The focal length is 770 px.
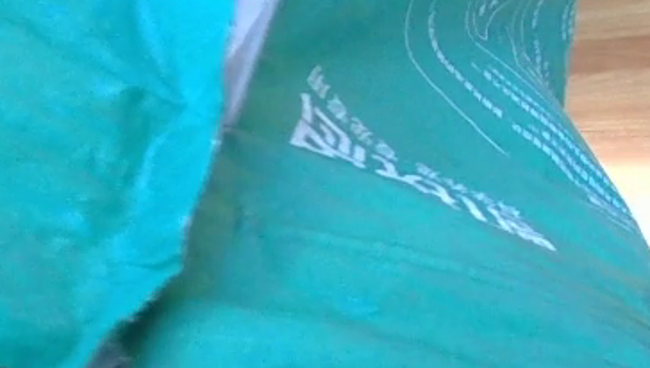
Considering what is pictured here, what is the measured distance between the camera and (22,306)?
62 mm

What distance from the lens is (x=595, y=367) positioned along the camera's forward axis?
72 millimetres

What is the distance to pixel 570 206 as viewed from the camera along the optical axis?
0.10m

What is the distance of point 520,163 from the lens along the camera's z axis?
0.10 metres

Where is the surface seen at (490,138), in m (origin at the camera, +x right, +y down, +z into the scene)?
(0.023, -0.006, 0.107)

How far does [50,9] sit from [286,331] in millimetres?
40

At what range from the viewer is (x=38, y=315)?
0.06m

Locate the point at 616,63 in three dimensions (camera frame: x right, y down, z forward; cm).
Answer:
(12.2, -5.1, 30.8)

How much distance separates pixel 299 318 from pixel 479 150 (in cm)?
4.5

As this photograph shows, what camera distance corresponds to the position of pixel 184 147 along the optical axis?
74 mm

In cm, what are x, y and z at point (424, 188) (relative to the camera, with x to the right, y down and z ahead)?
(1.2, 0.1, 8.8)

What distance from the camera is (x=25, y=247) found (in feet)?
0.21

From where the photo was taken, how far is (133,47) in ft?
0.26

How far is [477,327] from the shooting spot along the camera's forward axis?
0.07 meters

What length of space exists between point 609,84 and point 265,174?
26.5cm

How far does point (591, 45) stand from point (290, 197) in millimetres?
271
